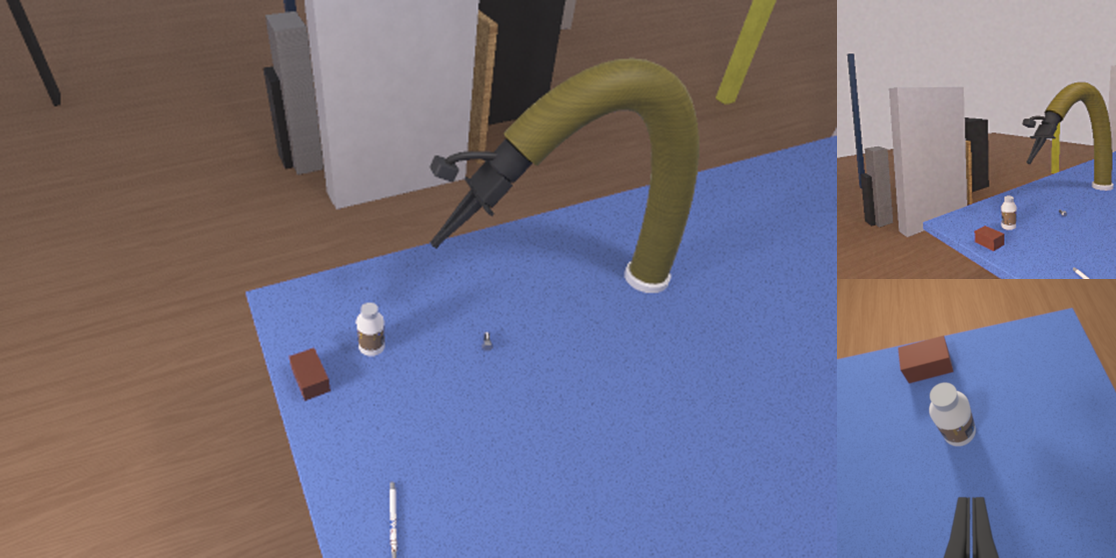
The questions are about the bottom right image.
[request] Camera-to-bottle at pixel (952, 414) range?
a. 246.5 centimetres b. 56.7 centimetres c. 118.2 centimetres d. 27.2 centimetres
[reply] d. 27.2 centimetres
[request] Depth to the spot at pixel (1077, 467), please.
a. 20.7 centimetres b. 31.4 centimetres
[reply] b. 31.4 centimetres
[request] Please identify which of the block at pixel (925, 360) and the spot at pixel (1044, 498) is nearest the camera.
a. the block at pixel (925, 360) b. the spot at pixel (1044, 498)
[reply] b. the spot at pixel (1044, 498)
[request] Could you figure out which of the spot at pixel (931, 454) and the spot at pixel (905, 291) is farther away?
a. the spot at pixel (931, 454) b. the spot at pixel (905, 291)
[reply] b. the spot at pixel (905, 291)
